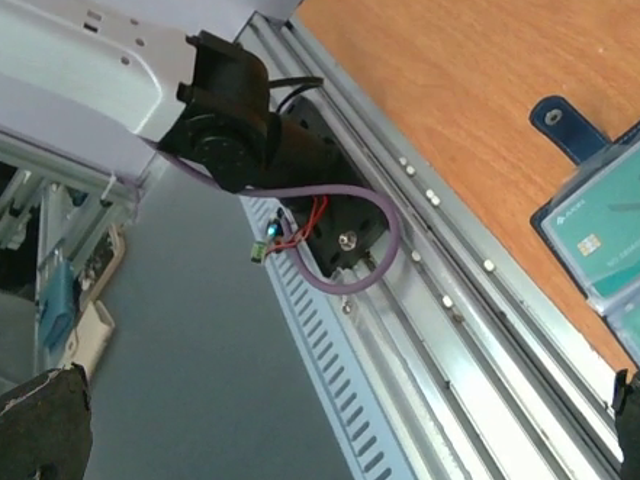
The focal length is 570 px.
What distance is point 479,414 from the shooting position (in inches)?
12.53

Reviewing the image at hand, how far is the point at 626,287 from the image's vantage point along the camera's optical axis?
268 mm

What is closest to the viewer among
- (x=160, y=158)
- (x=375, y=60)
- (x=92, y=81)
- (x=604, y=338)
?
(x=604, y=338)

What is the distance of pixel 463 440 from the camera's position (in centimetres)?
32.0

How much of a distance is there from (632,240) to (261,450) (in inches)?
11.79

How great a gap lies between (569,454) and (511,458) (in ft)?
0.103

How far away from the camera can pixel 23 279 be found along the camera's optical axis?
50.44 inches

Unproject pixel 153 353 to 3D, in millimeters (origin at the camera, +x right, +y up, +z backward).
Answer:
(-172, -116, -608)

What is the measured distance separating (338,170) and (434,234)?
11.0 cm

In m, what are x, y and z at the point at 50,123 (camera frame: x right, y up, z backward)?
(-0.330, 0.143, -0.702)

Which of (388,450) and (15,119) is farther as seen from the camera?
(15,119)

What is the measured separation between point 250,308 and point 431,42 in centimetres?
27.0

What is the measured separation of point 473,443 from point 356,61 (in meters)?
0.340

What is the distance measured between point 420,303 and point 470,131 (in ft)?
0.403

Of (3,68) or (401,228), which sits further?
(401,228)

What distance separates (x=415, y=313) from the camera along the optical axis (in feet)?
1.223

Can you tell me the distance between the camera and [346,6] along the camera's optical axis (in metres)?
0.553

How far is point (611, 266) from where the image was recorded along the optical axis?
276 mm

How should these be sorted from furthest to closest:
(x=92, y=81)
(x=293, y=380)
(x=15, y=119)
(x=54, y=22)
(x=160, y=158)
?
(x=160, y=158) → (x=15, y=119) → (x=293, y=380) → (x=92, y=81) → (x=54, y=22)

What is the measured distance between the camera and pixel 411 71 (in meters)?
0.449

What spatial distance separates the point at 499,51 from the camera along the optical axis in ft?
1.266

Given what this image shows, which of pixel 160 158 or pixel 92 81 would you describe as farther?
pixel 160 158

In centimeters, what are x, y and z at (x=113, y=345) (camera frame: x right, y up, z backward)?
(-23.7, -12.1, -67.8)
